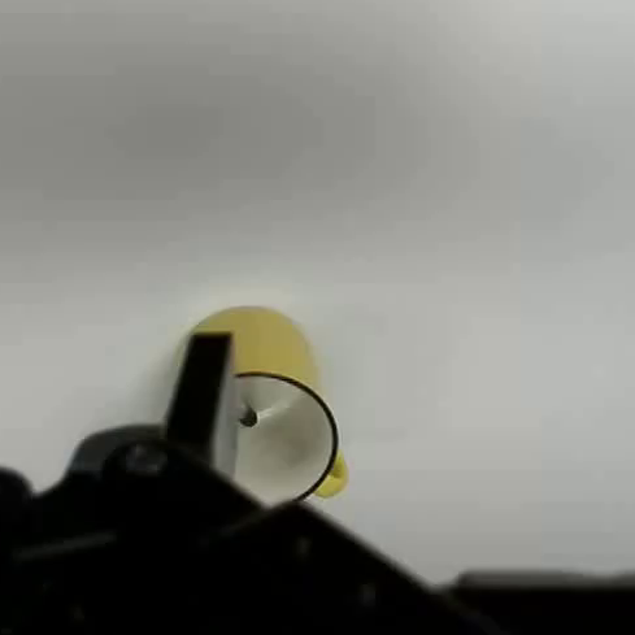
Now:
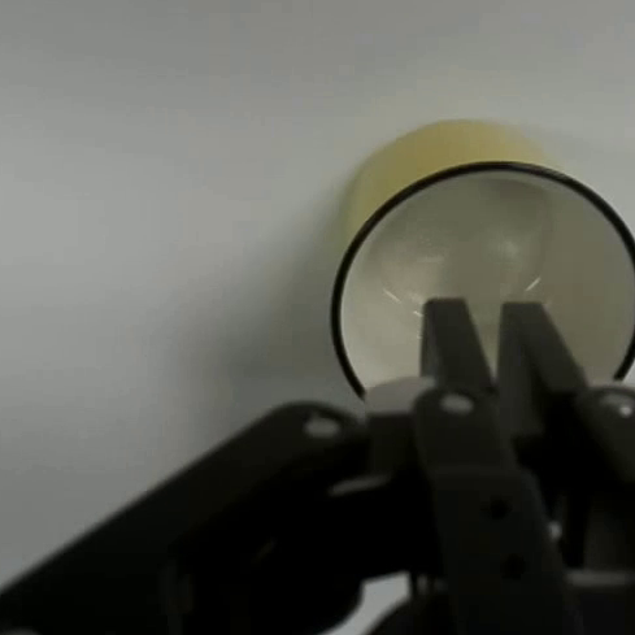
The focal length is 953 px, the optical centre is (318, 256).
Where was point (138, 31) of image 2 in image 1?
[19, 301]
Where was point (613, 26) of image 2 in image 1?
[305, 258]
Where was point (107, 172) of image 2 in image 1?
[13, 378]
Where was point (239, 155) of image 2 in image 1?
[94, 357]
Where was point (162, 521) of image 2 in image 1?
on the gripper
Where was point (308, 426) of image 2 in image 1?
on the gripper
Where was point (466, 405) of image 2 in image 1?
on the gripper
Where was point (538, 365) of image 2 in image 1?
on the gripper
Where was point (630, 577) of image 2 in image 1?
on the gripper
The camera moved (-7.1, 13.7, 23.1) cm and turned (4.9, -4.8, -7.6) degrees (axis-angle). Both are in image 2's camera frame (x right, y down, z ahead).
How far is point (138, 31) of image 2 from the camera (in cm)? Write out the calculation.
In image 1: (19, 301)
Lens distortion: small
With the camera's turn undone = (19, 301) rotated by (-4.9, 4.8, 7.6) degrees = (94, 347)
Disparity in y = 347 - 31 = 316 px
Pixels from centre = 347 - 256 = 91 px
Depth = (focal length * move down - pixels from centre * move ahead) / disparity = (953 * 13.7 - 91 * 23.1) / 316 = (13056.1 - 2102.1) / 316 = 10954 / 316 = 34.7 cm
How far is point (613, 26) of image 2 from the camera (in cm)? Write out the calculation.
In image 1: (305, 258)
Lens distortion: small
With the camera's turn undone = (305, 258) rotated by (-4.9, 4.8, 7.6) degrees = (379, 343)
Disparity in y = 343 - 26 = 317 px
Pixels from centre = 343 - 256 = 87 px
Depth = (focal length * move down - pixels from centre * move ahead) / disparity = (953 * 13.7 - 87 * 23.1) / 317 = (13056.1 - 2009.7) / 317 = 11046.4 / 317 = 34.8 cm
